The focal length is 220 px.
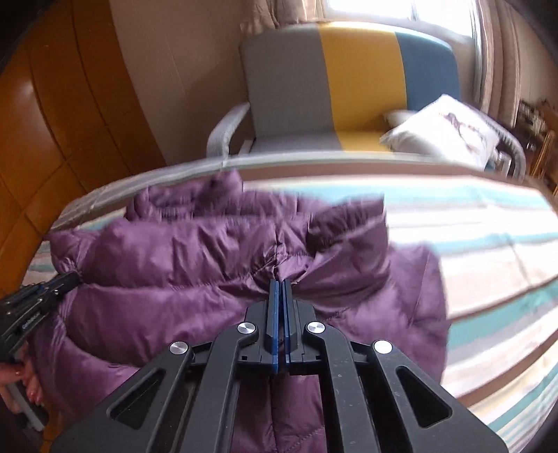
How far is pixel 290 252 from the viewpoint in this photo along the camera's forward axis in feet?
0.509

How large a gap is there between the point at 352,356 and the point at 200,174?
0.380 meters

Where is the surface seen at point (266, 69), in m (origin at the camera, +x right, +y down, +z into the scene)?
(-0.056, -0.730, 0.757)

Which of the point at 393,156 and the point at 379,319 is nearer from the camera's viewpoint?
the point at 379,319

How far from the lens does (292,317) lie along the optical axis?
8.7cm

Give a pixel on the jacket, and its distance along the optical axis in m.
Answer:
(174, 251), 0.149 m

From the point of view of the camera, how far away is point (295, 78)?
76.8cm

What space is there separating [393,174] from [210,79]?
4.238 ft

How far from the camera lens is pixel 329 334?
0.074 m

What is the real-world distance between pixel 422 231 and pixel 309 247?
155mm

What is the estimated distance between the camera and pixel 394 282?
0.147m

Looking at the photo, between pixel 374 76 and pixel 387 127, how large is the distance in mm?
249

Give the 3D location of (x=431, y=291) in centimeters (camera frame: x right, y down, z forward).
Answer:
(11.9, 4.6, 13.4)

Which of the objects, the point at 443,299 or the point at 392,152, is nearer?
the point at 443,299

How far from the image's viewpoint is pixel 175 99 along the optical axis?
1147mm

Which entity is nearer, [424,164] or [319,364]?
[319,364]

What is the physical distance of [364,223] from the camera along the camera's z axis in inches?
6.13
